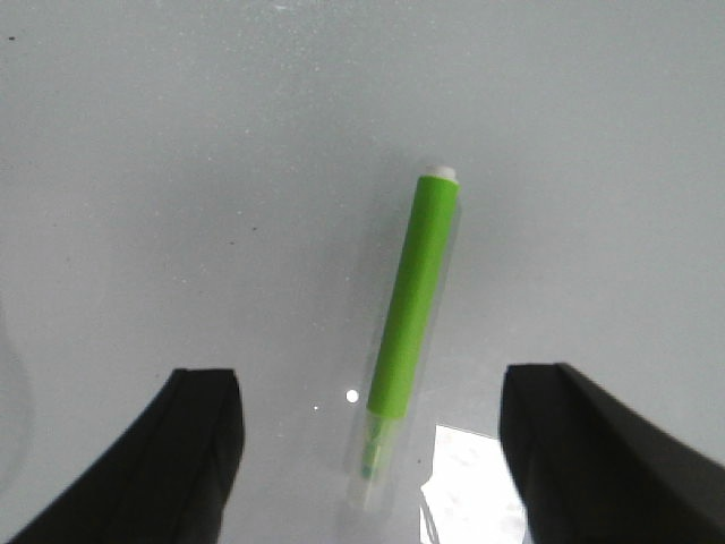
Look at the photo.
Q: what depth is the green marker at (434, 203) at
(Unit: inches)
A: 8.1 inches.
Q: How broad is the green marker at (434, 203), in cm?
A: 1.5 centimeters.
